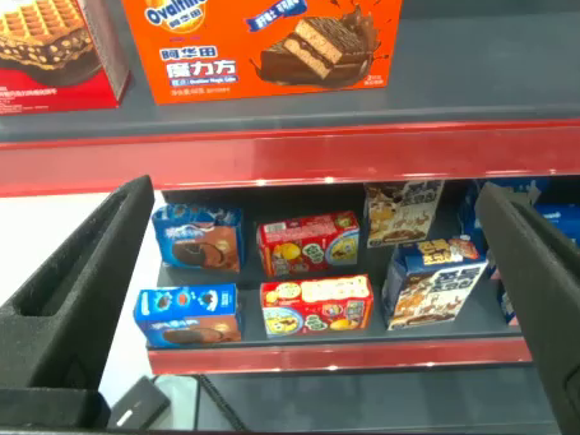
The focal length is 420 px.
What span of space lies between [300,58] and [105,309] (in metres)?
0.205

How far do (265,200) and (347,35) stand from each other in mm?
347

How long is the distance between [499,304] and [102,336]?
1.966 ft

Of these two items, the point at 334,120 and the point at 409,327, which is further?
the point at 409,327

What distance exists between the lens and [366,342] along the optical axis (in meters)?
0.543

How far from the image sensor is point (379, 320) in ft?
1.823

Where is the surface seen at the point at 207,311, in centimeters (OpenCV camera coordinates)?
(-9.5, 10.9, 47.8)

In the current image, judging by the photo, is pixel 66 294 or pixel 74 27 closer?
pixel 66 294

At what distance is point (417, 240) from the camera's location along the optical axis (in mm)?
527

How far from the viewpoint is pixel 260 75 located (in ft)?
0.852

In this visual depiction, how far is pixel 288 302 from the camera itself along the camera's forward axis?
0.498m

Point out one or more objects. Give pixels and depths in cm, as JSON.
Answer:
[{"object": "orange box", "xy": [258, 33], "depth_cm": 24.0}, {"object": "waffle box", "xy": [28, 41], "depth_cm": 23.5}]

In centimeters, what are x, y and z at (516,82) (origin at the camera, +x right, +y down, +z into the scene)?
(15.0, -8.9, 27.7)

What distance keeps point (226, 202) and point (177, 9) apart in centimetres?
34.9

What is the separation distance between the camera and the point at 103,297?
0.304ft

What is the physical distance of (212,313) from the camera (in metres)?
0.478

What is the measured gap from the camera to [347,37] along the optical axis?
0.247 m

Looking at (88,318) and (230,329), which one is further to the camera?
(230,329)
